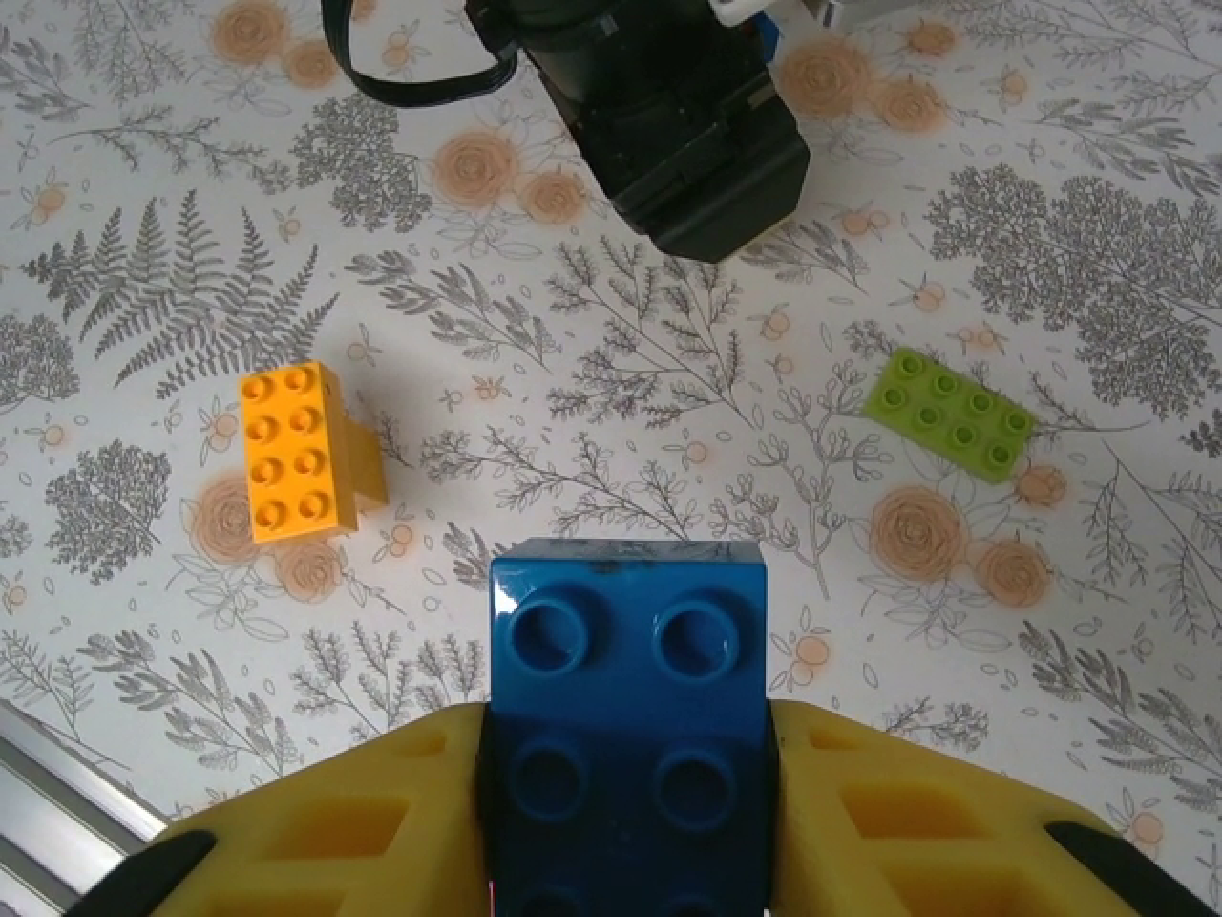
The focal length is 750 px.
Prompt: Tell me whether the blue square plastic brick at <631, 669> has to head closer to the camera or farther from the camera to reach the green oblong brick at <949, 409>.
Response: farther

Prompt: When the blue square plastic brick at <631, 669> is moved to the orange oblong brick at <296, 449>, is the motion up or down in the image?
Response: up

Prompt: Imagine the robot picked up the orange oblong brick at <296, 449> and placed it at the blue square plastic brick at <631, 669>. Would it have moved the object closer to the camera or farther from the camera?
Response: closer

Prompt: Left or right: which way does the blue square plastic brick at <631, 669> travel to reach the green oblong brick at <949, 409> in this shot?
Response: right

